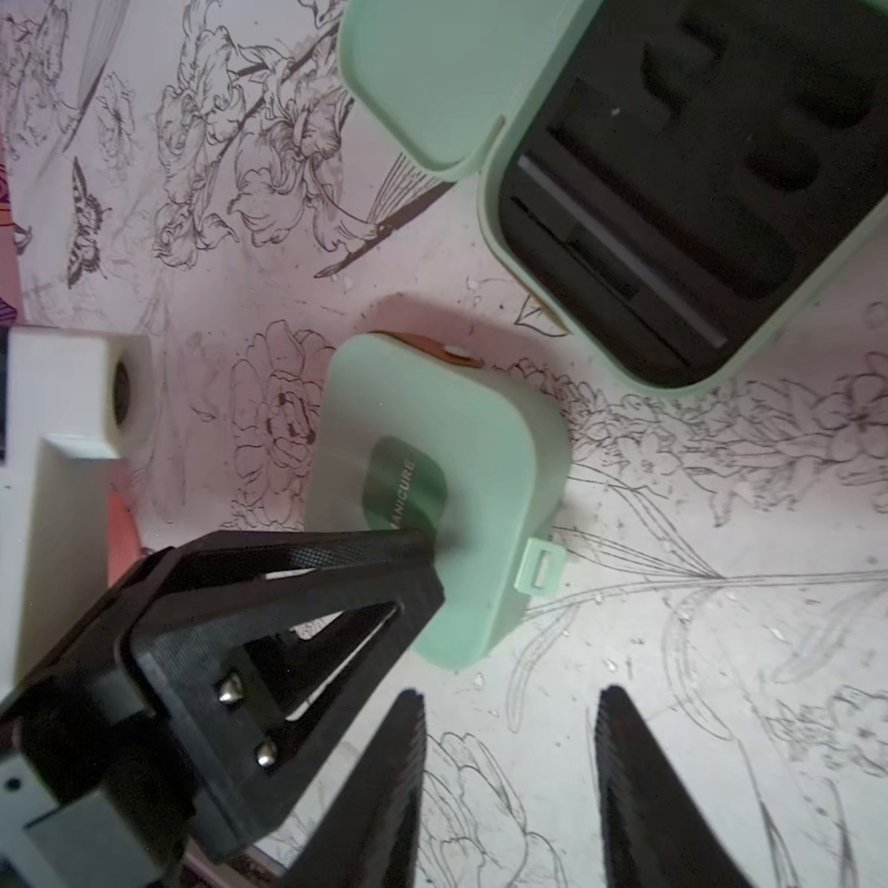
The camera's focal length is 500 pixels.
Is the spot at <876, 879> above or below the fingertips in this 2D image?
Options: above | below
below
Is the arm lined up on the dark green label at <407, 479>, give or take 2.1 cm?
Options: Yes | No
No
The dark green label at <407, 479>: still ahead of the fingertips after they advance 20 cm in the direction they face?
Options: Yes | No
No
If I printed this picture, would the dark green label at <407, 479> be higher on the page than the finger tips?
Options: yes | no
yes
